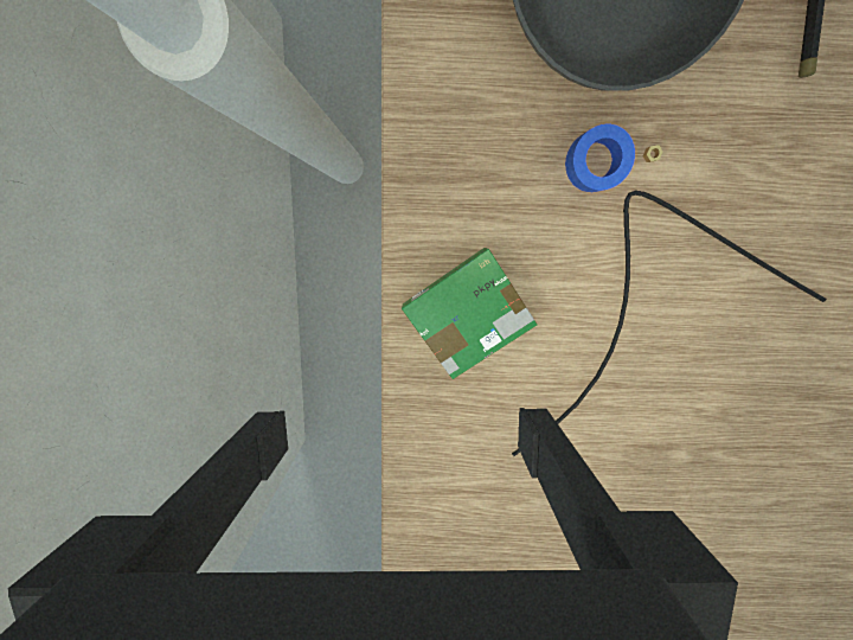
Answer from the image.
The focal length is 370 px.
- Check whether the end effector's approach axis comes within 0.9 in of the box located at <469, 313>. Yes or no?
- no
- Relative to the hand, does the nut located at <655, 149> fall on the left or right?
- right
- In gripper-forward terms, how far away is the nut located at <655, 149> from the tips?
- roughly 21 cm
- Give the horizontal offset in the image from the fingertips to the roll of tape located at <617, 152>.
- right 18 cm
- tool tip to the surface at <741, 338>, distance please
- roughly 40 cm
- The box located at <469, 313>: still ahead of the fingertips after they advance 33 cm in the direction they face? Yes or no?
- no
